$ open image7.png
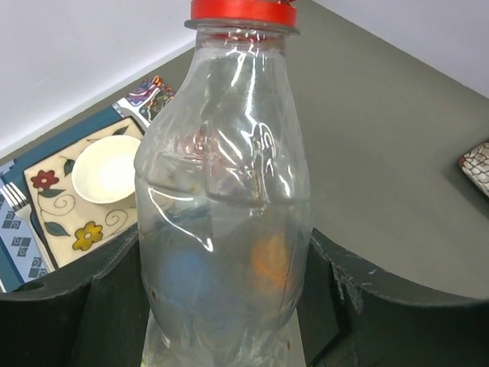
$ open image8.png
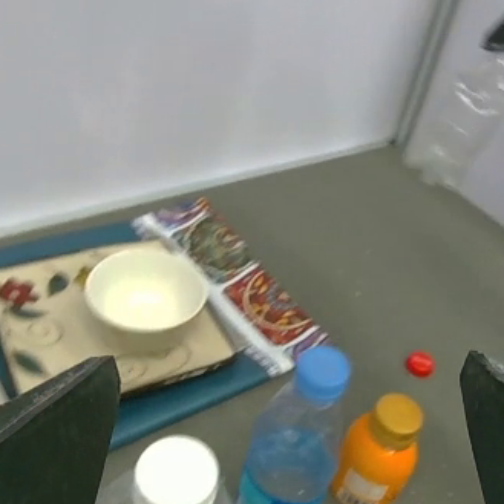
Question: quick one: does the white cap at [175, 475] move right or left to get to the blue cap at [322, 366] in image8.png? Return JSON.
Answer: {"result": "right"}

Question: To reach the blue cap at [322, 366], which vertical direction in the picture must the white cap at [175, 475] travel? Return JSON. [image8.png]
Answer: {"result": "up"}

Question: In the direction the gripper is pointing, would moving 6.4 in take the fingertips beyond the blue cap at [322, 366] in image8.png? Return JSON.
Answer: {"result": true}

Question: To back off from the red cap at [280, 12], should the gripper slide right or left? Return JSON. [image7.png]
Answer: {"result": "left"}

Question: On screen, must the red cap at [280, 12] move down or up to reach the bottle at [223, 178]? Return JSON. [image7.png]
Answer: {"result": "down"}

